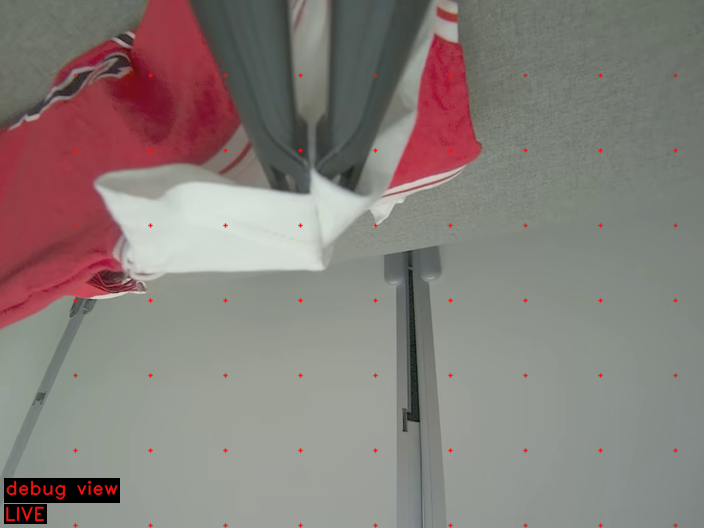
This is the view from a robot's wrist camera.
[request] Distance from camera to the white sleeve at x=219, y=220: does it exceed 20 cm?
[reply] no
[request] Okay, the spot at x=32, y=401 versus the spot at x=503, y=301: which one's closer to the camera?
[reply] the spot at x=503, y=301
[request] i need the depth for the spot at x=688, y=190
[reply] 31.7 cm
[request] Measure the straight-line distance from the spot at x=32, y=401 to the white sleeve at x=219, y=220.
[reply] 128.5 cm
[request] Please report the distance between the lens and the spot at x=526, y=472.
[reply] 52.6 cm
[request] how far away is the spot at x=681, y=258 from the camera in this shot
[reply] 58.9 cm
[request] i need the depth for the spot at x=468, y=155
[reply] 20.3 cm
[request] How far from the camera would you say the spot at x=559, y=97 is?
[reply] 23.0 cm
